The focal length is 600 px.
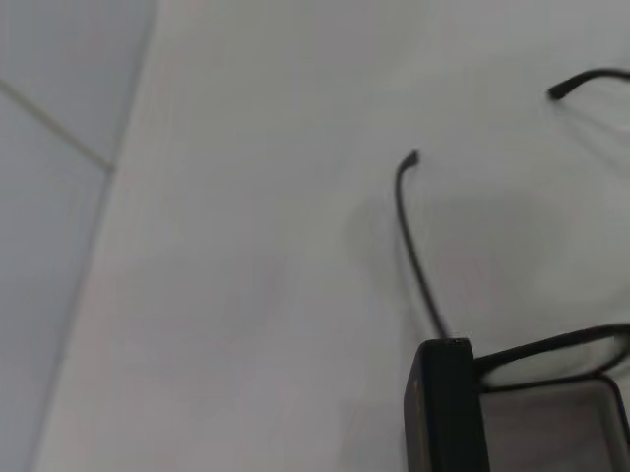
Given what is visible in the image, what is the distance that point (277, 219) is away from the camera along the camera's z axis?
0.357m

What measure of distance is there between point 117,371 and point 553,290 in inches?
9.61

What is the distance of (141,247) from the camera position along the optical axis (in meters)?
0.392

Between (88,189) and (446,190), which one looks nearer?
(446,190)

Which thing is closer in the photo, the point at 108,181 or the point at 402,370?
the point at 402,370

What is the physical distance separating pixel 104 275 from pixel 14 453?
0.116 metres

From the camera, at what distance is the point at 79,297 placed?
37.4 cm

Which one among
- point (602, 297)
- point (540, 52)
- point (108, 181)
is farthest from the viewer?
point (108, 181)

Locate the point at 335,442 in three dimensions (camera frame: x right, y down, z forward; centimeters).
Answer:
(1.3, 9.9, 29.0)

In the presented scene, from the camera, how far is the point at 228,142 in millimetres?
402

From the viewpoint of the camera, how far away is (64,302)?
0.362 m

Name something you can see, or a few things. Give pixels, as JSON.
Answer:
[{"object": "glasses", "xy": [410, 247]}, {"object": "case", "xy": [447, 413]}]

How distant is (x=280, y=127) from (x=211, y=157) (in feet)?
0.171

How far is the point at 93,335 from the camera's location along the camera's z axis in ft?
1.223

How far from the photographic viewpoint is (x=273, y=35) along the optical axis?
0.427m

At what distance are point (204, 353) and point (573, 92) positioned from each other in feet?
0.796

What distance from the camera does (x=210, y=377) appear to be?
1.088 ft

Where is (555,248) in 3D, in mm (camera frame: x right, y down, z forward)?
(116, 5, 285)
